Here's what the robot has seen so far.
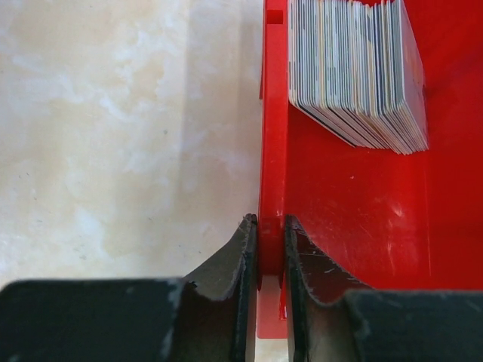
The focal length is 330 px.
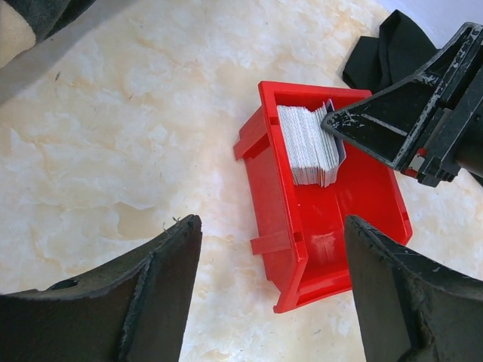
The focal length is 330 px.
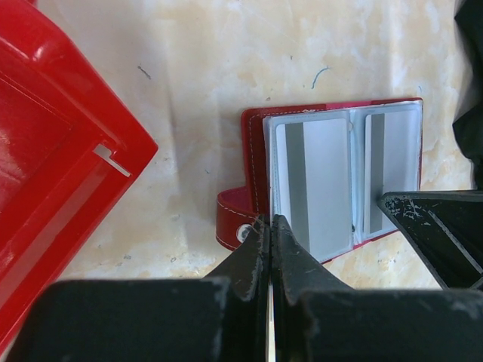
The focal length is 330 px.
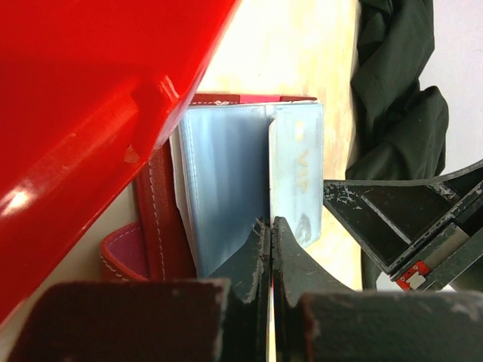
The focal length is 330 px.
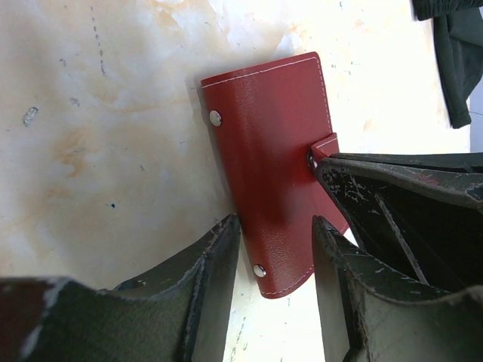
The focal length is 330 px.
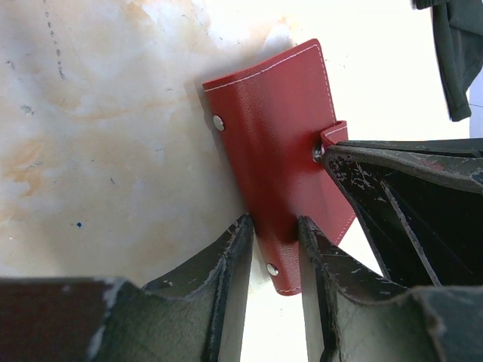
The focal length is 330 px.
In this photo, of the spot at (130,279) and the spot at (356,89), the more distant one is the spot at (356,89).
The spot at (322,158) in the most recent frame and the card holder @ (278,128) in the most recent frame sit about 3 cm from each other.
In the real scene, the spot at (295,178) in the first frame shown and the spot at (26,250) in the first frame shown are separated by 15 cm, point to point.
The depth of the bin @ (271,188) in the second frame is 26 cm.
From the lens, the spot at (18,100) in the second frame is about 26 cm away.
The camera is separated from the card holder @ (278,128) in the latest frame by 14 cm.
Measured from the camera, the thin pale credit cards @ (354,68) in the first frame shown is 14 cm away.
